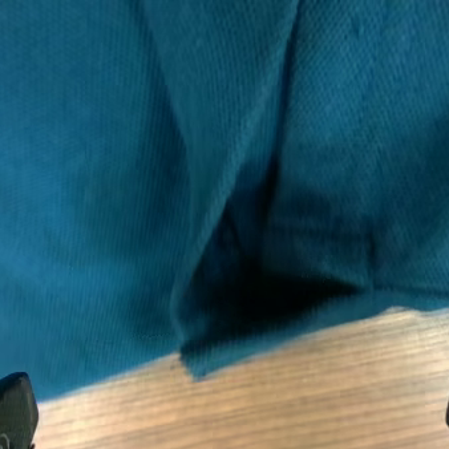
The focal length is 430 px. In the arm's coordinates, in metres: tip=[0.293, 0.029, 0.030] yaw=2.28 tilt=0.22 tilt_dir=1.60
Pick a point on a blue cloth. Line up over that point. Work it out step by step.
Blue cloth: at (150, 178)
Where the gripper would land: (233, 310)
Error right in the image ≈ -0.019 m
Error up in the image ≈ 0.035 m
Image right, in the arm's axes = (cos(yaw), sin(yaw)) = (cos(2.28), sin(2.28)) = (-0.651, 0.759)
Image up, in the arm's axes = (-sin(yaw), cos(yaw)) = (-0.759, -0.651)
Move = error right * image right + error up * image up = -0.019 * (-0.651, 0.759) + 0.035 * (-0.759, -0.651) = (-0.014, -0.037) m
Goal = tip + move = (0.293, 0.029) + (-0.014, -0.037) = (0.279, -0.008) m
Length of the move = sqrt((-0.014)^2 + (-0.037)^2) = 0.040 m
Lined up before the move (within 0.02 m)? 0.040 >= 0.02, so no
